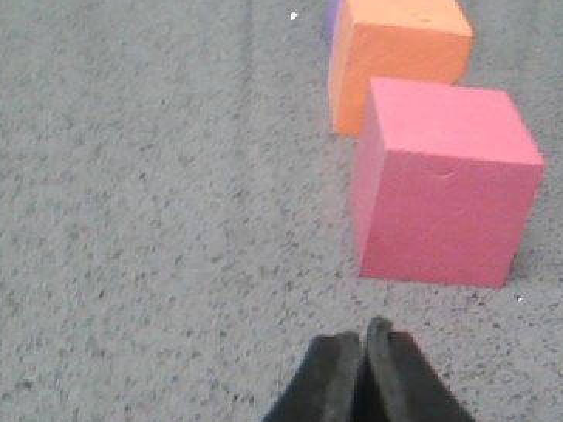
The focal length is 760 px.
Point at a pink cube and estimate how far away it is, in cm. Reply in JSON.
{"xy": [449, 164], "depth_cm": 26.8}
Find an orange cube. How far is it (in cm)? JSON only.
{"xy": [395, 30], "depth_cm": 36.0}
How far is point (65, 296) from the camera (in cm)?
26.4
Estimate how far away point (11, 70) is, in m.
0.391
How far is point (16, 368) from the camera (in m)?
0.235
